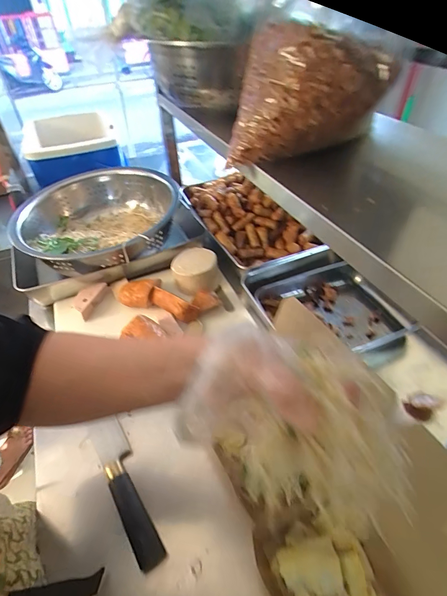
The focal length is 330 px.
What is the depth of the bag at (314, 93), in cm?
40.3
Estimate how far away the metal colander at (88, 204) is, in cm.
74.5
